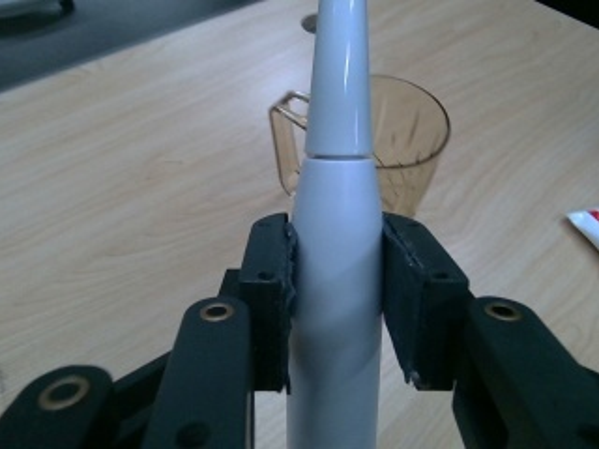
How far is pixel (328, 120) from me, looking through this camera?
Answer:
96 millimeters
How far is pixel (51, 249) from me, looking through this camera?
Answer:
286 millimeters
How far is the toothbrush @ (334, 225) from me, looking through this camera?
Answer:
93 millimeters
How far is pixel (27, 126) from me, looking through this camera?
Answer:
358 millimeters
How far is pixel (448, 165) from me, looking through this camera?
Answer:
341 millimeters
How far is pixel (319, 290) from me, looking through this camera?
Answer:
94 millimeters
